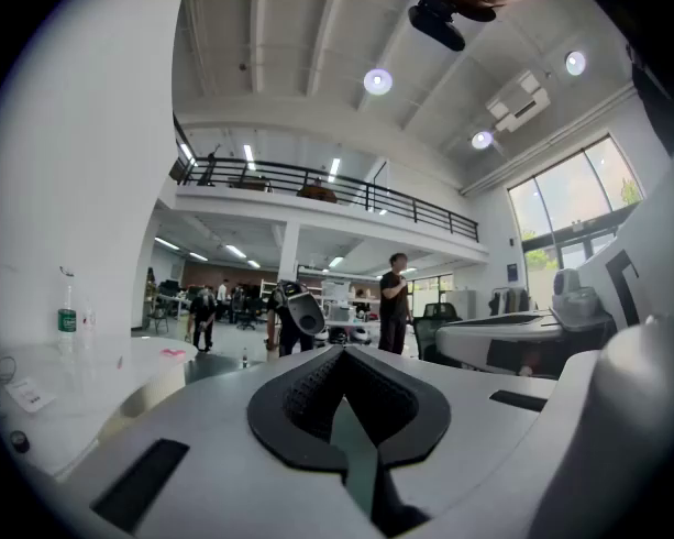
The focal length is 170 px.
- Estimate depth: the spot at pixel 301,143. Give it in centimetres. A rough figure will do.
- Somewhere near 408 centimetres.
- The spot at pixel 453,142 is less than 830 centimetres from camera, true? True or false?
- true
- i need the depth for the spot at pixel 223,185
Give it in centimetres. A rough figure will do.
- About 266 centimetres.
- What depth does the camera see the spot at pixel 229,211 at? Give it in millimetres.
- It's roughly 2431 millimetres from the lens.
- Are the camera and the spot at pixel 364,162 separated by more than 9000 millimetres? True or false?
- false
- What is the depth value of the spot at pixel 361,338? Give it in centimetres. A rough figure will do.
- Roughly 264 centimetres.
